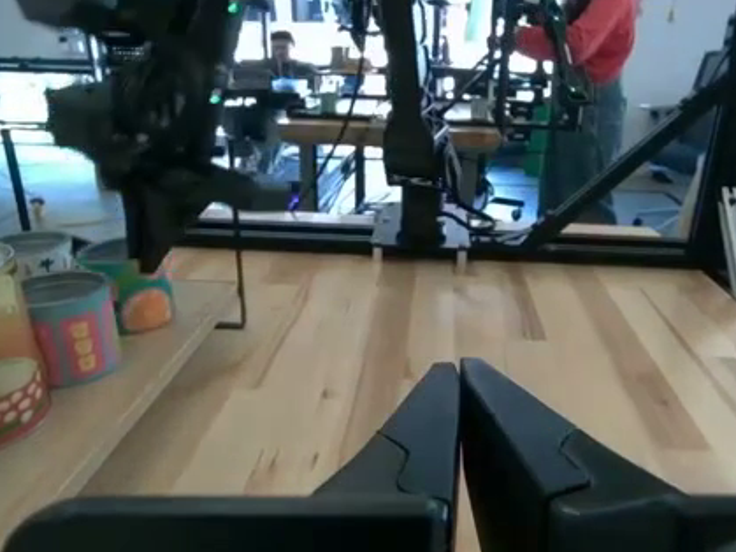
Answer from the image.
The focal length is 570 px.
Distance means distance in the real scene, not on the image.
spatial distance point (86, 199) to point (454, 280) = 337cm
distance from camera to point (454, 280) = 66cm
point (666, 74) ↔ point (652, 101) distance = 18cm
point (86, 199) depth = 350cm
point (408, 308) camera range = 59cm
